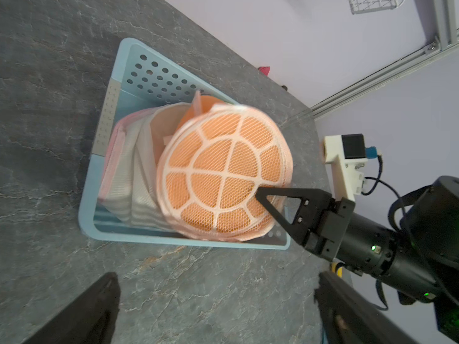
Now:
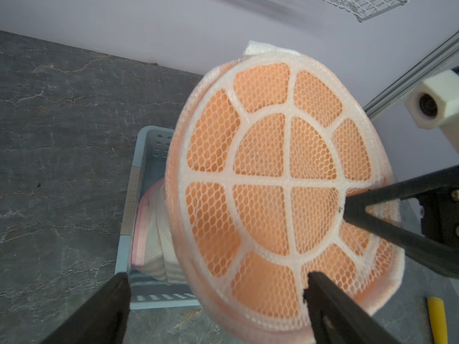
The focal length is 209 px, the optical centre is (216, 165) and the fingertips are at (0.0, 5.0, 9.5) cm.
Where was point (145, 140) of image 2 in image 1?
[127, 54]
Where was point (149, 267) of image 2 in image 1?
[114, 204]
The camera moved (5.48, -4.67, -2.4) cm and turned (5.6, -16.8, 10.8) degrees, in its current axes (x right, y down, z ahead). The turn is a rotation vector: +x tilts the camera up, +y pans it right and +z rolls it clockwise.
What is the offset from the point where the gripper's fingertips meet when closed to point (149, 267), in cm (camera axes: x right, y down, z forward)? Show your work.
Match in image 1: (114, 204)
Lens distortion: small
Without the rotation = (114, 204) rotated by (-5.6, 16.8, -10.8) degrees = (190, 233)
Disparity in x = 190 - 149 = 41 px
Pixels from centre = 190 - 216 = -26 px
Depth = (focal length · move right - pixels from centre · move ahead) / disparity = (209 · 5.48 - (-26) · (-2.4)) / 41 = (1145.32 - 62.4) / 41 = 1082.92 / 41 = 26.4 cm
Right of the camera ≈ -8.4 cm
Down from the camera ≈ 12.1 cm
Offset = (right, down, depth) - fingertips = (-8.4, 12.1, 26.4) - (0.0, 5.0, 9.5) = (-8.4, 7.1, 16.9) cm
Between the fingers? no
